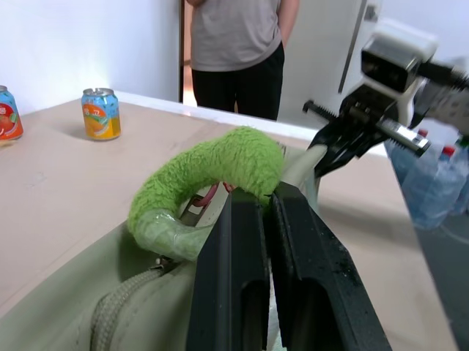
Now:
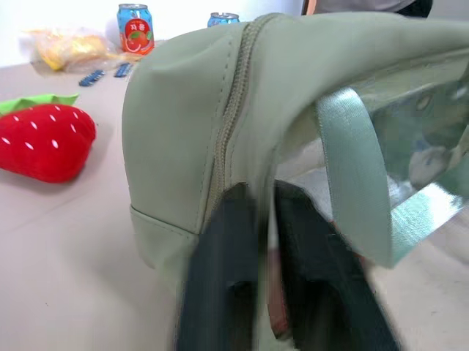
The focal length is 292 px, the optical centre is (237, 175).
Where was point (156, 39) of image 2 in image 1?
[24, 113]
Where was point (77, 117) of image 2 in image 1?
out of view
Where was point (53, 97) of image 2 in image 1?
out of view
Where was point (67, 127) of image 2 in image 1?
out of view
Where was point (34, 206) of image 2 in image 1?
out of view
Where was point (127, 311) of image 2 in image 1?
out of view
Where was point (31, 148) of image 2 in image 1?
out of view
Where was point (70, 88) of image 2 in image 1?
out of view
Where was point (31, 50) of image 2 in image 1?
out of view
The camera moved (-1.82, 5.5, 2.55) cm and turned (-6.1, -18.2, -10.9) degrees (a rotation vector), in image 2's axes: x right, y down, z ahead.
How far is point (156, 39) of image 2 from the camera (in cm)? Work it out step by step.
In image 1: (24, 113)
Lens distortion: too large to triangulate
Depth ~ 72.9 cm
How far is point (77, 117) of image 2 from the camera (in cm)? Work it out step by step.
In image 1: out of view, so can't triangulate
Depth ~ 29.4 cm
